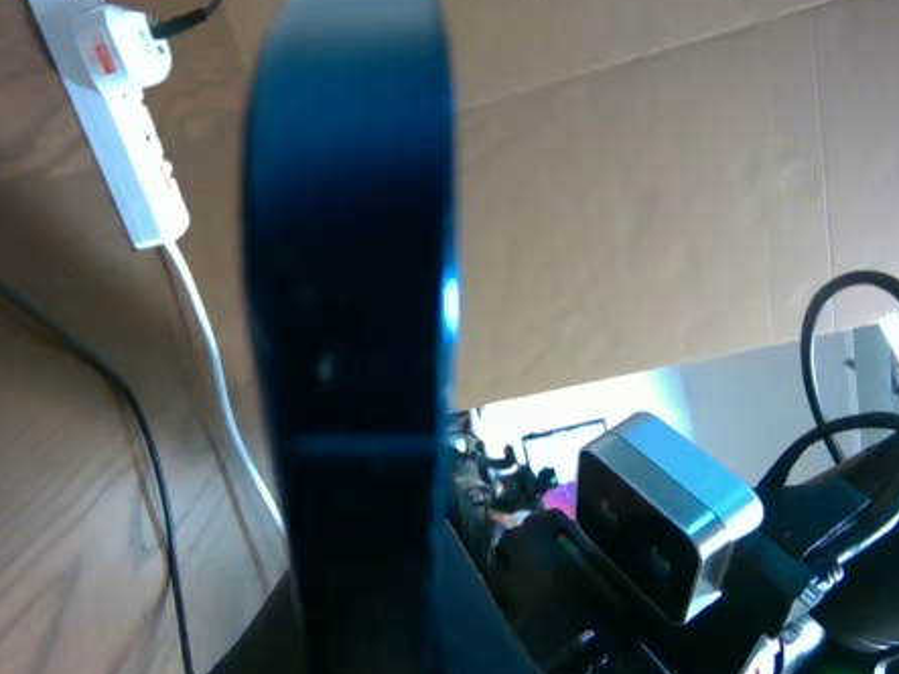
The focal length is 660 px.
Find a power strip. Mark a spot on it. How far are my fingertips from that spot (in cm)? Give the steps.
Where the fingertips would meet: at (386, 552), depth ≈ 9.5 cm
Power strip: at (106, 51), depth ≈ 39.3 cm
Ahead = object depth - fingertip depth = 39.3 - 9.5 = 29.8 cm
Right of the fingertips ≈ -17.1 cm
Down from the fingertips ≈ -19.4 cm
Straight-line distance = √(ahead² + right² + down²) = √(29.8² + (-17.1)² + (-19.4)²) = 39.5 cm
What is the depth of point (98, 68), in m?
0.398
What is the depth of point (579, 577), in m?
0.214
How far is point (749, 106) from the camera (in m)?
0.800
